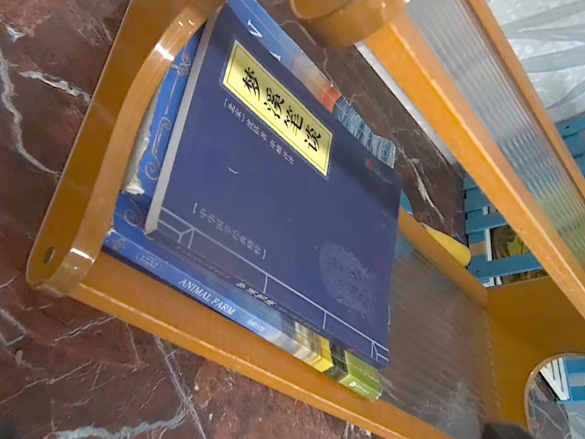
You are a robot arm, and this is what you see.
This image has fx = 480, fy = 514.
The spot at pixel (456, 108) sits 15.1 centimetres from the camera.
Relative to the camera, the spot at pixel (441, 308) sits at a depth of 48.1 centimetres.
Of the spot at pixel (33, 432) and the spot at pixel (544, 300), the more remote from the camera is the spot at pixel (544, 300).
